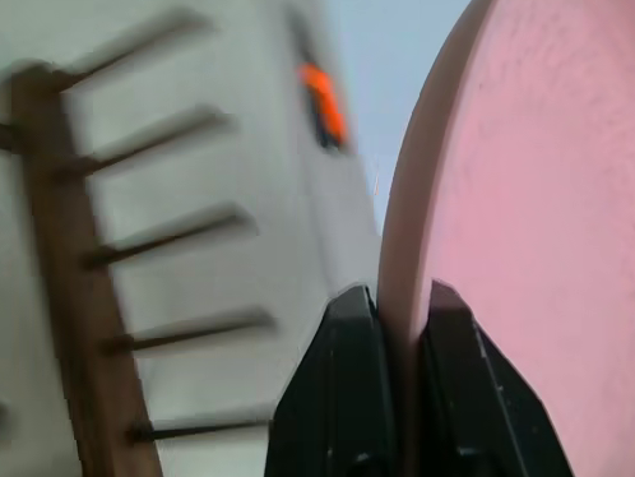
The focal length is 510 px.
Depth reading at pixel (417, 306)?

It's about 0.074 m away.

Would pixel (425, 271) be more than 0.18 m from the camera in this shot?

no

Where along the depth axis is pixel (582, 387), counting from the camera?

0.161 m.

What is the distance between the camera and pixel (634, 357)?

Estimated at 0.190 m.

